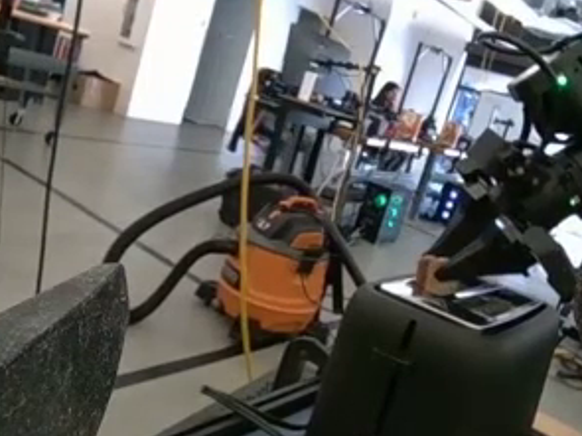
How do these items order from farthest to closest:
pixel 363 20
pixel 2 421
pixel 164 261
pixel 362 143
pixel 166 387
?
pixel 363 20
pixel 362 143
pixel 164 261
pixel 166 387
pixel 2 421

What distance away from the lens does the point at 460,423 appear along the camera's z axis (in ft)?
1.553

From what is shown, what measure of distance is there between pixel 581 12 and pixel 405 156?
1.809 metres

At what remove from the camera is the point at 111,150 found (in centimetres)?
524.3

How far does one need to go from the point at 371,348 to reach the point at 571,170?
0.239 m

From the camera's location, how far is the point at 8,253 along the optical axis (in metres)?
2.950

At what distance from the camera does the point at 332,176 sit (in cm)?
459.0

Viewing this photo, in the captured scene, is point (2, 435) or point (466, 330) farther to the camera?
point (466, 330)

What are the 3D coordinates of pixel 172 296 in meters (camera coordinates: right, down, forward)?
(-0.537, 0.355, 2.934)

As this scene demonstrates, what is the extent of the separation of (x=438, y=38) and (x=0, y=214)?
376.3 cm

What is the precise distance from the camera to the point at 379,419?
0.493 m

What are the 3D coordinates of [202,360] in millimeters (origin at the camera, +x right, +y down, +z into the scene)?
(-333, 531, 2438)

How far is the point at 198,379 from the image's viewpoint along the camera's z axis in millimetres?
2301

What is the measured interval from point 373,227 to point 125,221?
2011mm

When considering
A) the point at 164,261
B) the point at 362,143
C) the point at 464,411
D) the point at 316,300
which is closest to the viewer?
the point at 464,411

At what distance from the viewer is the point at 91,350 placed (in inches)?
3.98

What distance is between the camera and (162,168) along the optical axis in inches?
208.69

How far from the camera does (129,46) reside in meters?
5.791

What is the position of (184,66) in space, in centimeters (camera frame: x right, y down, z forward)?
(-98.9, -141.8, 589.2)

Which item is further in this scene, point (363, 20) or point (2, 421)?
point (363, 20)

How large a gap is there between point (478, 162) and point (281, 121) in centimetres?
377.2

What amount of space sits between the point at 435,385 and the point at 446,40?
5.318 metres

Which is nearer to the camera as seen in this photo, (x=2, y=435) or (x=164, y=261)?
(x=2, y=435)
